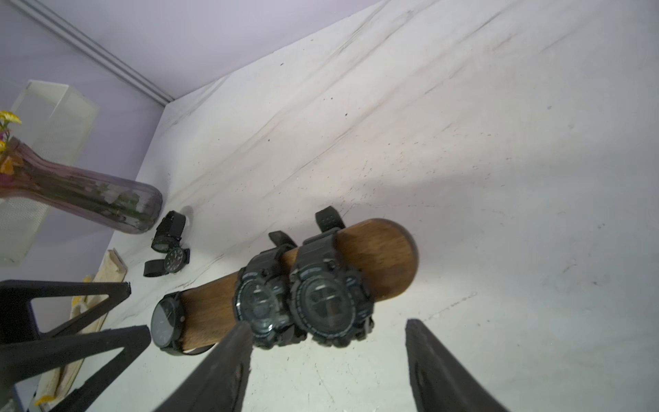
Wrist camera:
Prompt: how far away is the spot at (467, 222) from the spot at (202, 82)
[cm]
Response: The segment joining the spot at (202, 82) and the spot at (467, 222) has a length of 70.9 cm.

Prompt: Give me the depth of the spot at (445, 181). [cm]
Response: Seen from the camera, the spot at (445, 181) lies at a depth of 22.4 cm.

Prompt: How far is the spot at (202, 82) from me, looking through this camera? [cm]
Response: From the lens, the spot at (202, 82) is about 63.4 cm away.

